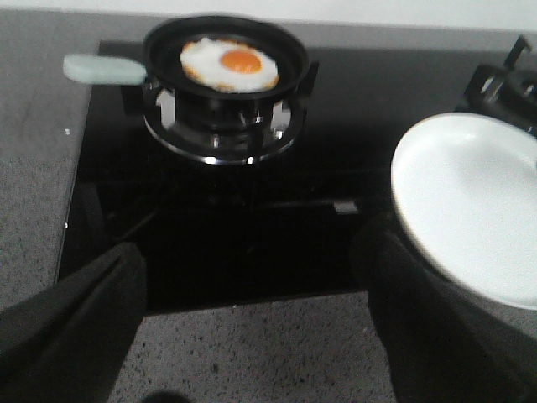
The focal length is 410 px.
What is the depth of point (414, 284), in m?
0.094
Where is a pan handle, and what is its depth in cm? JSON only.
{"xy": [118, 66], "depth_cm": 32.7}
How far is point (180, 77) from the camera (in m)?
0.399
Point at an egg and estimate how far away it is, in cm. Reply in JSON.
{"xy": [228, 66], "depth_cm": 40.8}
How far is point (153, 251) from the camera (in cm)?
33.2
